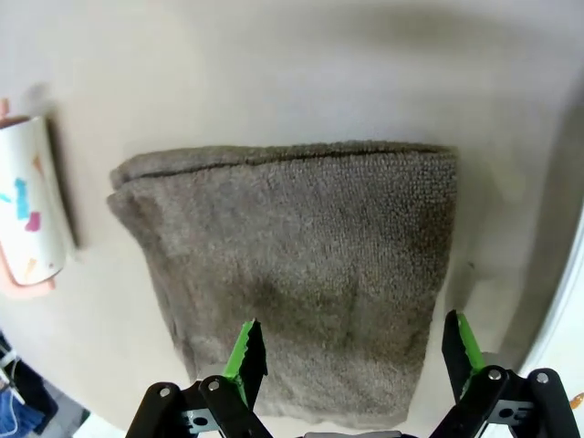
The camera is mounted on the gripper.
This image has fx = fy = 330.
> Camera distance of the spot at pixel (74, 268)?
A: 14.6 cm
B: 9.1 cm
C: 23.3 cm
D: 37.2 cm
C
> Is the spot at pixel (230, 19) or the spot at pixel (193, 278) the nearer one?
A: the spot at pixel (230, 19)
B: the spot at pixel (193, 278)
A
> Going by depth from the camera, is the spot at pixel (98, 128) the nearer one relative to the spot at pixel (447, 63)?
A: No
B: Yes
A
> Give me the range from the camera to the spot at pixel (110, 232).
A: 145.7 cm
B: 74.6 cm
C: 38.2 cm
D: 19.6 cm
D
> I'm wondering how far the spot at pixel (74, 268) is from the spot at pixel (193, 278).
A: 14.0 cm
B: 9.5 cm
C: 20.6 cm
A
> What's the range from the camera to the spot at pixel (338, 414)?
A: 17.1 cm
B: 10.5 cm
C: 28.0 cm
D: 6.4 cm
A
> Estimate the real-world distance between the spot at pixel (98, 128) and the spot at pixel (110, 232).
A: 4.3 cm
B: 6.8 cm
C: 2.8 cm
B
